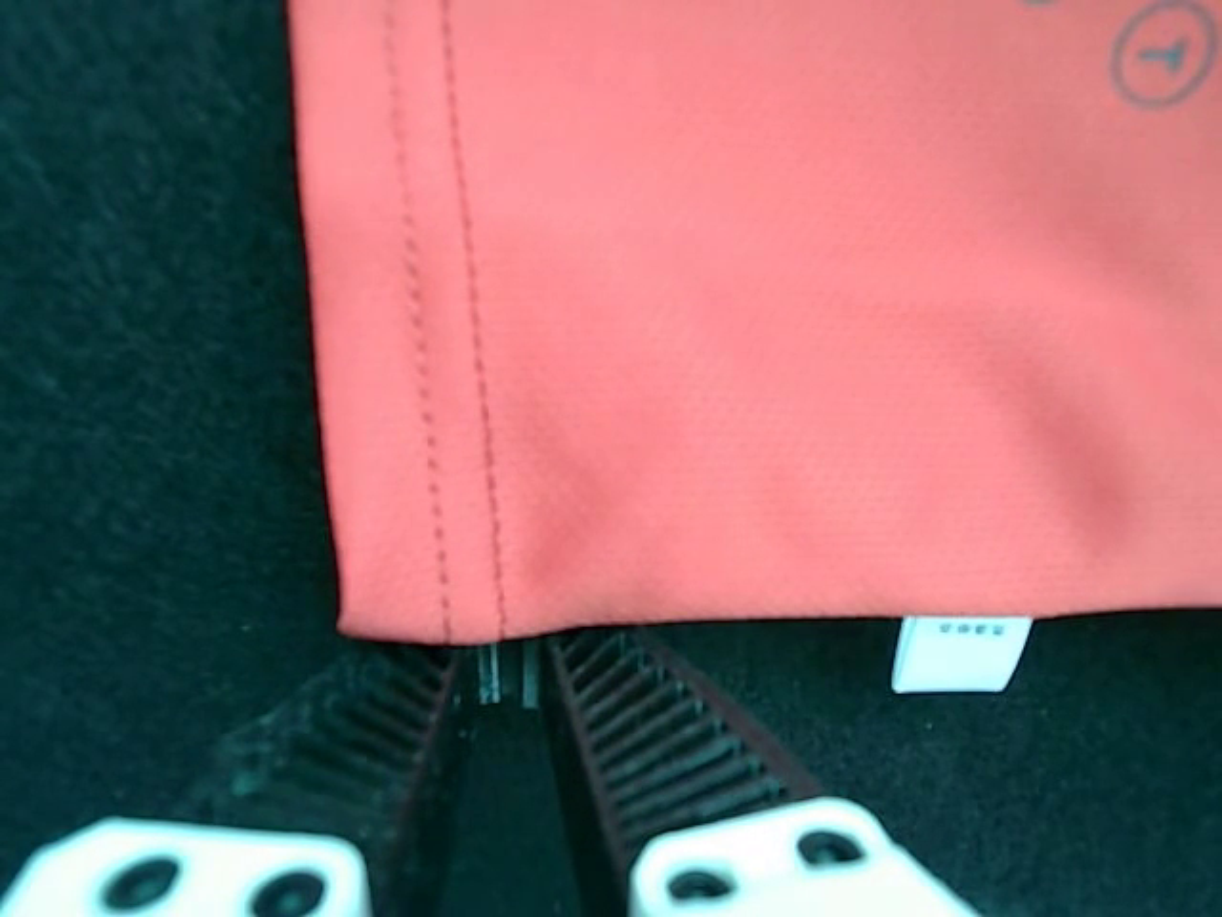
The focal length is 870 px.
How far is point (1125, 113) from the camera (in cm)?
11.2
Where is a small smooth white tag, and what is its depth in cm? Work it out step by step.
Location: (961, 652)
Opposite edges: (894, 655), (1020, 655)
Span in pixels = 1020 - 894 = 126 px
Physical span ≈ 1.7 cm
Distance = focal length · physical span / span in pixels = 870 · 1.7 / 126 = 11.7 cm
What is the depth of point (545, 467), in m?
0.10
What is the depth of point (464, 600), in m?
0.10
